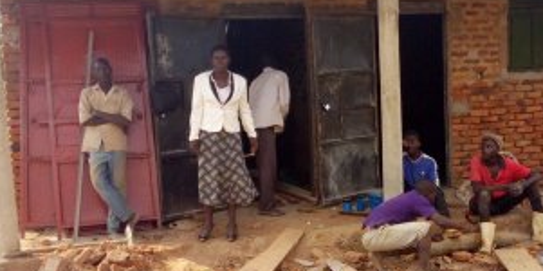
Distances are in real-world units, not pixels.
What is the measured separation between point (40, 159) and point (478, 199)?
394 centimetres

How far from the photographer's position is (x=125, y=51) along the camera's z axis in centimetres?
781

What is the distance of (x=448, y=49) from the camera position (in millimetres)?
8667

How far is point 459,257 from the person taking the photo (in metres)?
6.59

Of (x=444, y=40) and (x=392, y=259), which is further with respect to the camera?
(x=444, y=40)

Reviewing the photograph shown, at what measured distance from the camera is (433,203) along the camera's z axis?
22.2 ft

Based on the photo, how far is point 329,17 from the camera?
8218 millimetres

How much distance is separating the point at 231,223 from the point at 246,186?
0.32 metres

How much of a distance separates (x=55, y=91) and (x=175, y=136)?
3.75 feet

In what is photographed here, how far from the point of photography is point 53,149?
7.71m

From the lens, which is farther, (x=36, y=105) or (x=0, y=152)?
(x=36, y=105)

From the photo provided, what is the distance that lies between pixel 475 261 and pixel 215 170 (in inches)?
88.8

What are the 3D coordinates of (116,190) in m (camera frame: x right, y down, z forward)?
(-1.33, 0.48, 7.34)

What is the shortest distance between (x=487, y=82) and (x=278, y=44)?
2584 millimetres

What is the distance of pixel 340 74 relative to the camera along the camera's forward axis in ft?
27.3

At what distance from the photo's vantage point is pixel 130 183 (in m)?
7.76

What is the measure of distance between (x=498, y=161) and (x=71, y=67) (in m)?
3.94

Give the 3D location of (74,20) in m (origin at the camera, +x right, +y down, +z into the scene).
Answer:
(-1.76, -1.03, 7.73)

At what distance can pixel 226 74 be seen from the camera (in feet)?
22.6

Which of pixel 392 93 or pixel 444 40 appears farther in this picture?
pixel 444 40

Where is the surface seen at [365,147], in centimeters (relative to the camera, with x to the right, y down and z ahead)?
(98, 12, 855)
